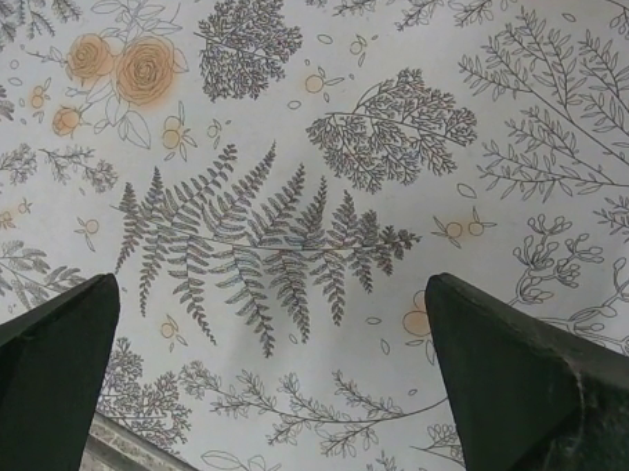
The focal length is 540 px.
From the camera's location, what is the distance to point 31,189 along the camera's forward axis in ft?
1.00

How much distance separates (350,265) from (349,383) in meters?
0.05

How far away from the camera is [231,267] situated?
266 mm

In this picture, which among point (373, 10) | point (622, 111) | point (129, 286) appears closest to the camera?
point (622, 111)

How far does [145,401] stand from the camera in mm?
274

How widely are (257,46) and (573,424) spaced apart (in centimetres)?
23.5

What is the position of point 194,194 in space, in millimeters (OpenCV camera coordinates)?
(-62, -21, 275)

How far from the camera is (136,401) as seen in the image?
27.5 centimetres

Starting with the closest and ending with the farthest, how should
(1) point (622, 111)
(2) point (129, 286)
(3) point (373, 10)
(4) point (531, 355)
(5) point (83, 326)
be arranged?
(4) point (531, 355) < (5) point (83, 326) < (1) point (622, 111) < (3) point (373, 10) < (2) point (129, 286)

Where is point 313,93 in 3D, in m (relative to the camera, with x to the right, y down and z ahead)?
(-0.001, -0.069, 0.261)

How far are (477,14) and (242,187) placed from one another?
13.4 centimetres

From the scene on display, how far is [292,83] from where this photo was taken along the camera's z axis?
0.26 meters

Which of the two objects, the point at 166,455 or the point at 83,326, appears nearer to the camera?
the point at 83,326

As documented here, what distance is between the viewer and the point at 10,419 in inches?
3.47

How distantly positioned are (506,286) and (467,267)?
0.02 metres

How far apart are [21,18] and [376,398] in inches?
11.87

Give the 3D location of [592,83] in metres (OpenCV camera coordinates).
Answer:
(0.114, -0.063, 0.228)

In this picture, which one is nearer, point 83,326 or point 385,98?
point 83,326

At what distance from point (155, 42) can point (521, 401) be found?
263mm

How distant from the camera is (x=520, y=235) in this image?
0.759 feet

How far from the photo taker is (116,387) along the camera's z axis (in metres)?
0.28

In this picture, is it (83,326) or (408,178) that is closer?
(83,326)

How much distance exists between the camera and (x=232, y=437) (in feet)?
0.85
